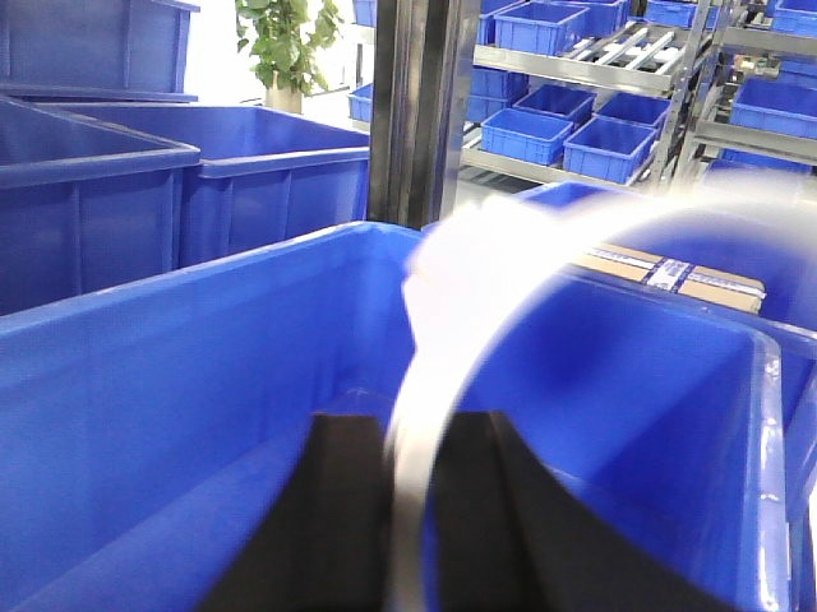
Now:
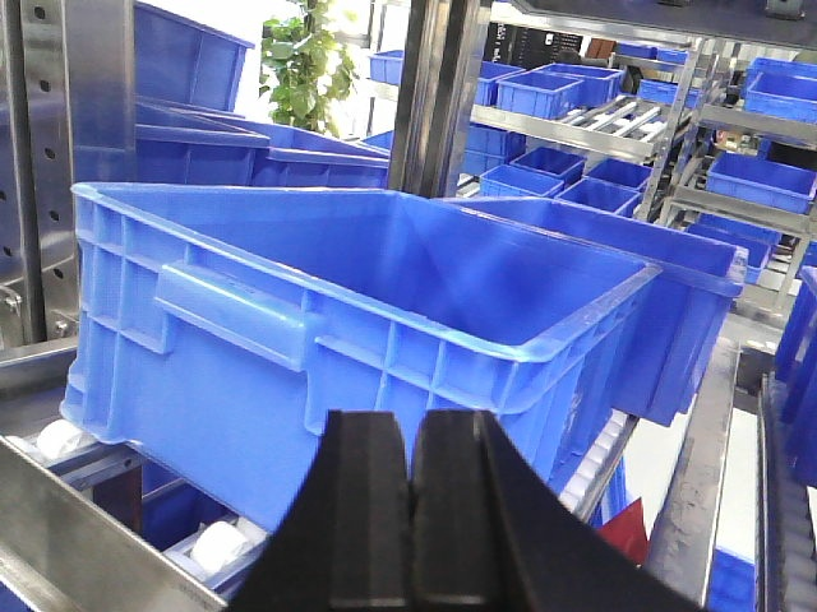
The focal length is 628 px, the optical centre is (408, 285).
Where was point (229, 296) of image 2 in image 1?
out of view
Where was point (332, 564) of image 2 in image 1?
on the gripper
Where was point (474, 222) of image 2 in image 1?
hidden
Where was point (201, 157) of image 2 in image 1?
[98, 192]
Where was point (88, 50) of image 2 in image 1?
out of view
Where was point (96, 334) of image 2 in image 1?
out of view
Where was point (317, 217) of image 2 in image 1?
[252, 295]
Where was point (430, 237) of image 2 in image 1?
hidden
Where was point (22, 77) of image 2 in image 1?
out of view
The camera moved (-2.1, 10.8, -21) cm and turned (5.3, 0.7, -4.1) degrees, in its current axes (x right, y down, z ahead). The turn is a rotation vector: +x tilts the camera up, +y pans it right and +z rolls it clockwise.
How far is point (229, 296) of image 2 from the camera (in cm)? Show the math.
In image 1: out of view, so can't triangulate
Depth by eye: about 33.5 cm
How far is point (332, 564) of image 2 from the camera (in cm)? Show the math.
In image 1: it moves with the camera, so can't triangulate
Depth by eye: about 7.5 cm
